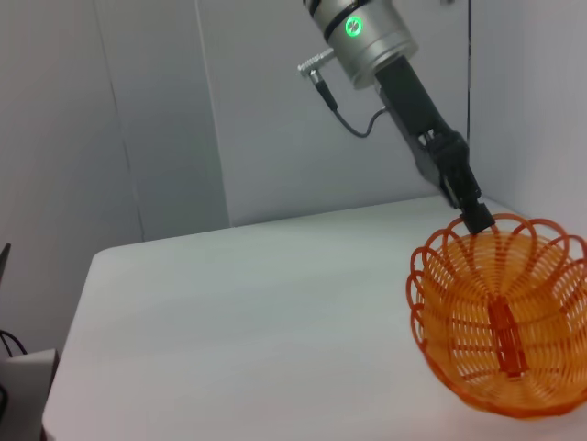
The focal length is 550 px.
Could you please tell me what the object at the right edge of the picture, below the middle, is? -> An orange woven basket
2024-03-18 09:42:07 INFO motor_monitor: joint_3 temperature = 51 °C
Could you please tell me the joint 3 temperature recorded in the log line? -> The recorded joint 3 temperature is 51 °C.
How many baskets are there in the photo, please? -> One
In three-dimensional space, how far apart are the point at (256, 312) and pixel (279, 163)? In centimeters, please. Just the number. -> 31.1
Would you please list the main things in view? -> Robot arm, orange basket, white table, grey wall panels
